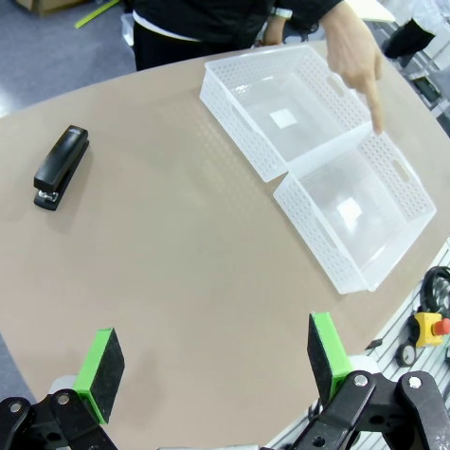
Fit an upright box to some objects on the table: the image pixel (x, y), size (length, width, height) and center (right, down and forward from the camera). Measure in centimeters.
1. black stapler: [54, 175], [11.1, 4.0, 5.6], [-20.9, -7.8, 40.9] cm

